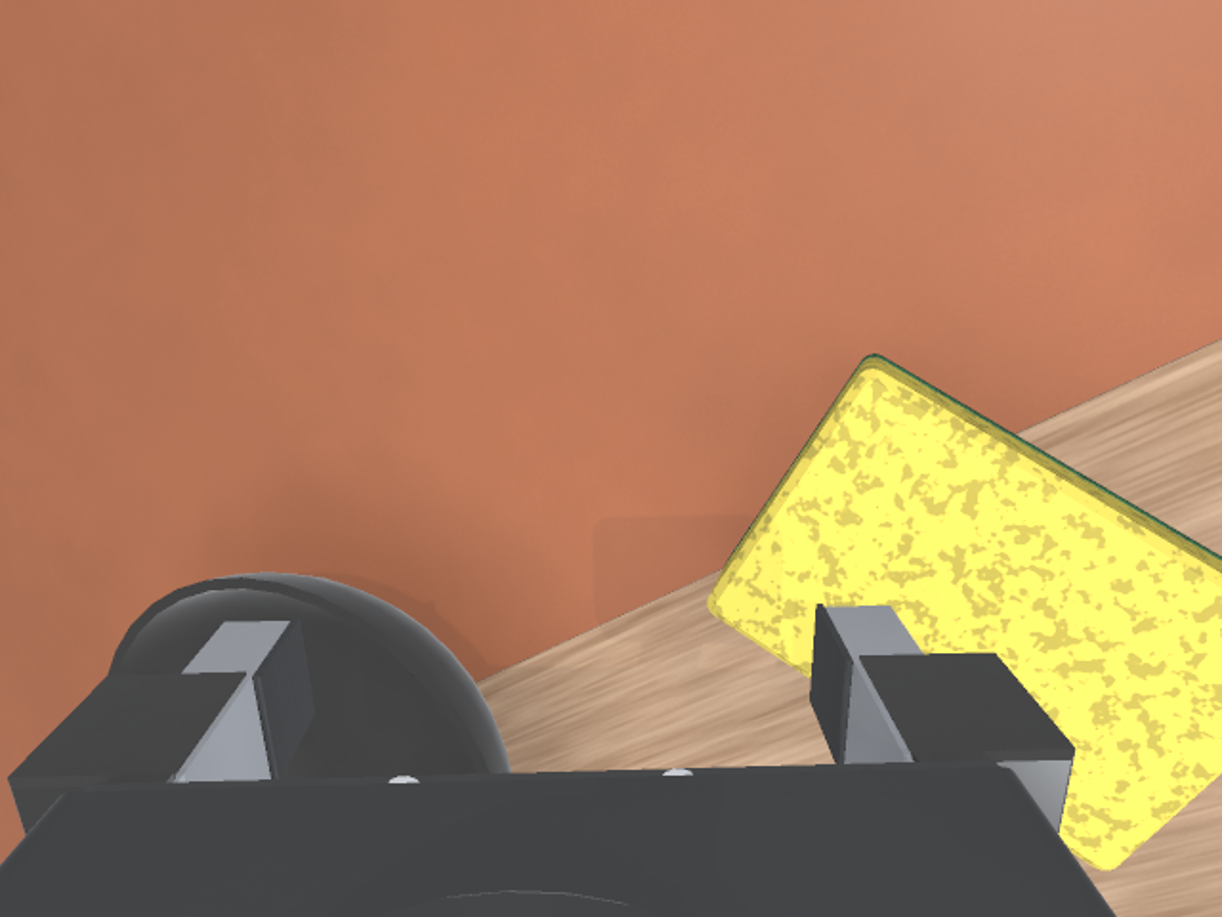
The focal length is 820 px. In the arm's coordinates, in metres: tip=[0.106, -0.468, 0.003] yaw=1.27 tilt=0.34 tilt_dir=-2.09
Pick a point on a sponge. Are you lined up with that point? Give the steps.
Sponge: pixel (1001, 585)
Going straight down, the gripper lands at: (656, 536)
Offset right in the image ≈ 0.077 m
Offset up in the image ≈ 0.007 m (as if seen from straight overhead; perspective puts the point's pixel below the landing spot)
Image right, in the arm's axes = (cos(yaw), sin(yaw)) = (cos(1.27), sin(1.27)) = (0.296, 0.955)
Image up, in the arm's axes = (-sin(yaw), cos(yaw)) = (-0.955, 0.296)
Move = offset right * image right + offset up * image up = 0.077 * (0.296, 0.955) + 0.007 * (-0.955, 0.296) = (0.016, 0.076) m
Target = tip + move = (0.106, -0.468) + (0.016, 0.076) = (0.122, -0.392) m
Distance to move = sqrt(0.016^2 + 0.076^2) = 0.078 m
Lined up (within 0.02 m)? 0.078 >= 0.02, so no
